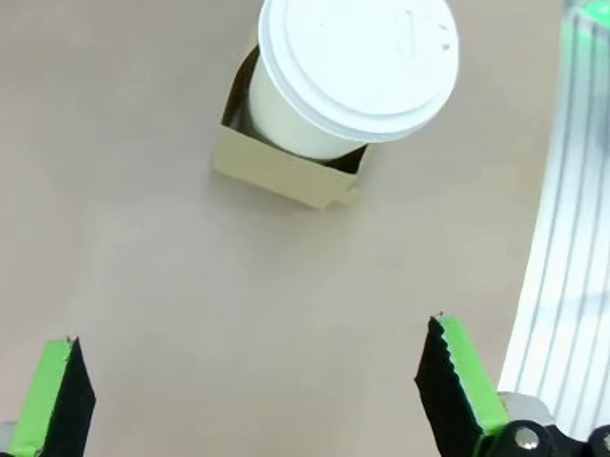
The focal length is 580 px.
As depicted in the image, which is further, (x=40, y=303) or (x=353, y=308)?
(x=353, y=308)

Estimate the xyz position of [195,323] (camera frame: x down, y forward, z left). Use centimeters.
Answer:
(6.3, 37.7, 7.2)

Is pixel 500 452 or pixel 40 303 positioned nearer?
pixel 500 452

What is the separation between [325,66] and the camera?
23.4 centimetres

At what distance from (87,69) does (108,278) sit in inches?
6.03

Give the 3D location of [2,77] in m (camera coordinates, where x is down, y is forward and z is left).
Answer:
(-0.111, 0.377, 0.221)

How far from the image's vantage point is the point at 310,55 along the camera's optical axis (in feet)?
0.765

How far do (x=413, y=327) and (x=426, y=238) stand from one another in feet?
0.214

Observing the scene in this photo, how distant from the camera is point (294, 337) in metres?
0.388

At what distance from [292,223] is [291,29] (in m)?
0.186

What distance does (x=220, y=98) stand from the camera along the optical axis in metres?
0.406

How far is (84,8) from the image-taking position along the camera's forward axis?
1.305 feet

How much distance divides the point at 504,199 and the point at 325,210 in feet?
0.477

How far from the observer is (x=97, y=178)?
0.380 m

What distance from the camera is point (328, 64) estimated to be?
9.23 inches

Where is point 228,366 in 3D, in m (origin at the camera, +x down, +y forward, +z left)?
(0.092, 0.377, 0.049)

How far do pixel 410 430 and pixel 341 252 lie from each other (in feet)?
0.447

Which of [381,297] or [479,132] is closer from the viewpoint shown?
[381,297]

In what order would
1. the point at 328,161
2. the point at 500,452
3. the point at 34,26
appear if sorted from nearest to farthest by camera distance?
the point at 500,452 → the point at 328,161 → the point at 34,26

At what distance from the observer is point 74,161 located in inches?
14.91

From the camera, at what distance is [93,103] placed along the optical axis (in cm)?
38.8

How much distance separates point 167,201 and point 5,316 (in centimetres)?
13.8

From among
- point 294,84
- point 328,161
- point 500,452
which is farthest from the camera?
point 328,161
